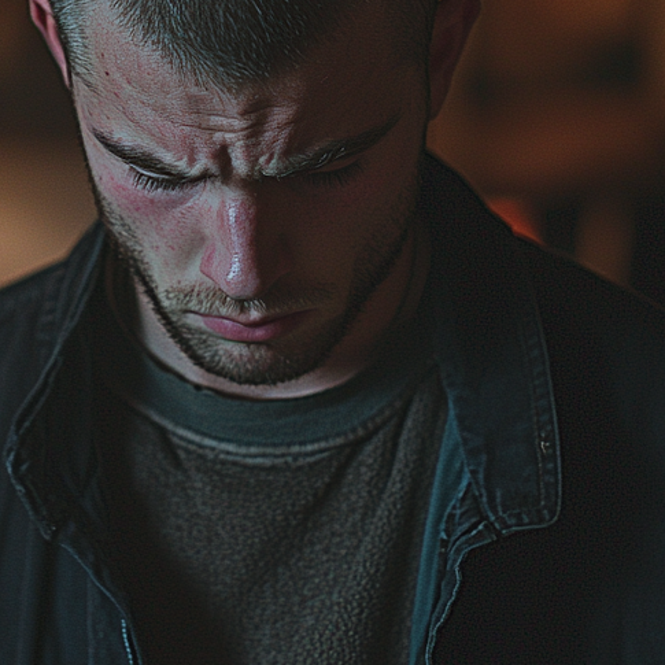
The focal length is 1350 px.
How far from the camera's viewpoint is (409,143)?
36.5 inches

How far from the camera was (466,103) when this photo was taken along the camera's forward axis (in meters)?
5.72

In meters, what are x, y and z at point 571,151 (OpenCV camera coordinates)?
(1.00, -0.77, 5.77)

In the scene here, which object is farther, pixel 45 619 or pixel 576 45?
pixel 576 45

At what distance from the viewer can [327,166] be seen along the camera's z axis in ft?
2.92

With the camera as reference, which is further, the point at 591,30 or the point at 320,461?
the point at 591,30

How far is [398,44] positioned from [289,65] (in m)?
0.08

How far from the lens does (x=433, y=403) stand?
3.36ft

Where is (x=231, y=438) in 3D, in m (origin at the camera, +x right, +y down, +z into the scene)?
(-0.07, 0.08, 1.00)

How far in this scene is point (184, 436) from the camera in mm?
1007

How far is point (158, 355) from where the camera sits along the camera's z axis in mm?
1026

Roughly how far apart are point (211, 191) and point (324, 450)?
0.71 feet

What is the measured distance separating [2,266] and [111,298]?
239 centimetres

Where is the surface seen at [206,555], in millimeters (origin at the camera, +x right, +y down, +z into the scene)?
(-92, 161, 987)

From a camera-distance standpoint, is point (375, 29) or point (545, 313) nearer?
point (375, 29)

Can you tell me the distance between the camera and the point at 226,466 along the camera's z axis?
0.99 m

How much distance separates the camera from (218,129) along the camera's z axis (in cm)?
86

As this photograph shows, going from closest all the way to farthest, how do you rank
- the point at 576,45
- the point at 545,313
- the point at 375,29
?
the point at 375,29 → the point at 545,313 → the point at 576,45

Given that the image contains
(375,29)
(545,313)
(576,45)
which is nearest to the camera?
(375,29)

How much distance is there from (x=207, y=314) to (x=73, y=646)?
10.6 inches

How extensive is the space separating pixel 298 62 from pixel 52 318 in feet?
1.03

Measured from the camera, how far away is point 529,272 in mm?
1046

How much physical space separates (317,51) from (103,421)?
0.35m
